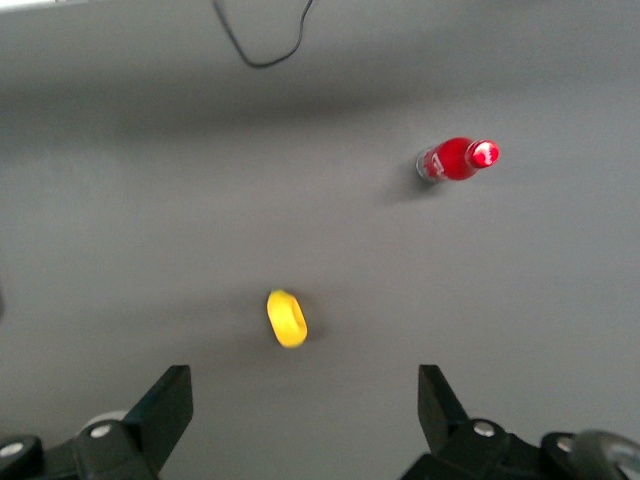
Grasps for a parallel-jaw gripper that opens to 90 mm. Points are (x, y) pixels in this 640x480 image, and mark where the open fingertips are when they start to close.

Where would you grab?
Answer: [[460, 123], [484, 188]]

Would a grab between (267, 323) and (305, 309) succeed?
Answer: Yes

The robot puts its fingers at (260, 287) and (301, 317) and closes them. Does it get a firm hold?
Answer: No

